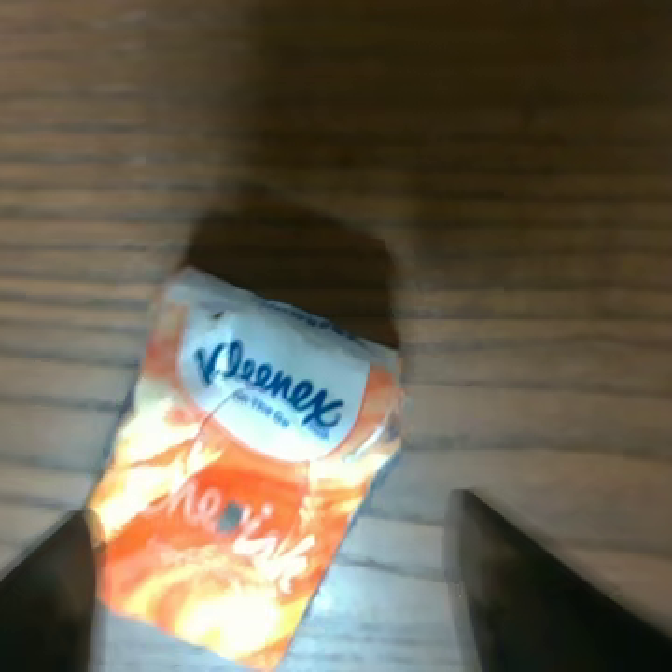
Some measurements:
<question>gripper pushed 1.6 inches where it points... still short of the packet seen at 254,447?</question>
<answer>No.</answer>
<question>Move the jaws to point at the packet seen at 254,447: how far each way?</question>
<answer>0.0 inches to the left and 0.3 inches up, roughly.</answer>
